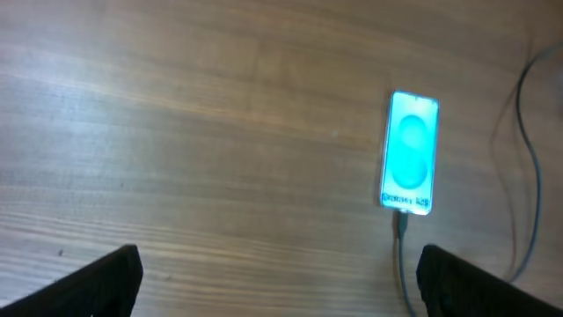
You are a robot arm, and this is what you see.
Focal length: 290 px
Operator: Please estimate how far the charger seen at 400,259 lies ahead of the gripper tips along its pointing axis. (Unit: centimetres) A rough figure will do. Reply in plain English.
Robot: In the gripper's forward direction, the gap from the tips to the charger seen at 400,259 measures 19 centimetres.
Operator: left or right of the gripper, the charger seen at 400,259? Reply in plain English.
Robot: The charger seen at 400,259 is positioned to the gripper's right.
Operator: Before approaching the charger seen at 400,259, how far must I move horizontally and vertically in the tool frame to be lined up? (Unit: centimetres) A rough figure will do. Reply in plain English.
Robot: In the end effector's frame, pointing the fingers straight at the charger seen at 400,259 calls for a shift of 15 centimetres right and 19 centimetres down.
